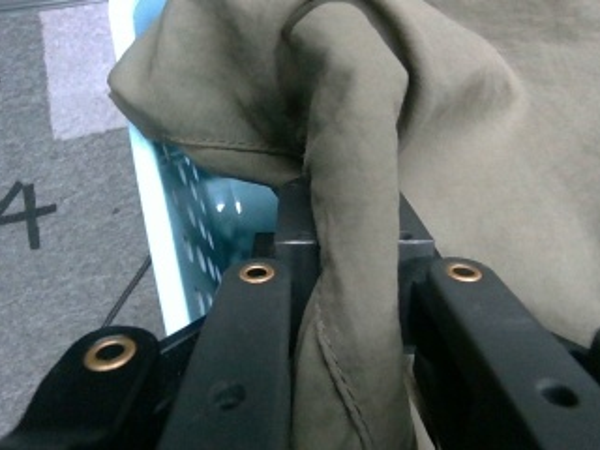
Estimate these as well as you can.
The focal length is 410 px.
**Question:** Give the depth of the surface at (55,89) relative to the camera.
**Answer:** 0.956 metres

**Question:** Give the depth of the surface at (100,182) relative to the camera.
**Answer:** 0.891 metres

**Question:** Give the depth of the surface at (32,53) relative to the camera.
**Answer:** 0.981 metres

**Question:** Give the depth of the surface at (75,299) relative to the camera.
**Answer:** 0.813 metres

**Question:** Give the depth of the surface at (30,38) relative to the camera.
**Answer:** 0.994 metres

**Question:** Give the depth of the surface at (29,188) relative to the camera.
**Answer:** 0.878 metres

